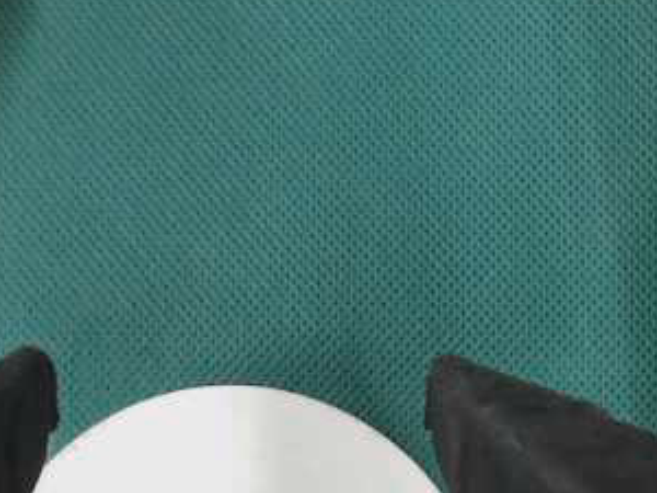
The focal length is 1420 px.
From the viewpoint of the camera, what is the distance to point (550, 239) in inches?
9.27

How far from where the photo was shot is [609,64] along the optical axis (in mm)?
241

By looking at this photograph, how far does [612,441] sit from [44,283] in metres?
0.132

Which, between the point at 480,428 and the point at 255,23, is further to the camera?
the point at 255,23

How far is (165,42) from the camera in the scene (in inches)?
9.35

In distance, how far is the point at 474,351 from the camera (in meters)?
0.232

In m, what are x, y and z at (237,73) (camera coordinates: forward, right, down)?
(0.237, -0.015, -0.029)

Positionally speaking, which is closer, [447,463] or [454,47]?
[447,463]

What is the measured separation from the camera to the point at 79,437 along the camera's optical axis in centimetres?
20.9

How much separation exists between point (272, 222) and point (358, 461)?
4.5cm

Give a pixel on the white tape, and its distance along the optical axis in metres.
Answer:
(241, 476), 0.209 metres

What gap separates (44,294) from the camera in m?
0.230

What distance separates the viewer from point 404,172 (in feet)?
0.775

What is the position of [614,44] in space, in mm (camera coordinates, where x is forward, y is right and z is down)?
(241, 47, -33)

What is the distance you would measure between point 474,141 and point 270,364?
0.050 meters

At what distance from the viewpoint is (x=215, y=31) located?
9.38 inches

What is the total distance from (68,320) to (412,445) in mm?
59
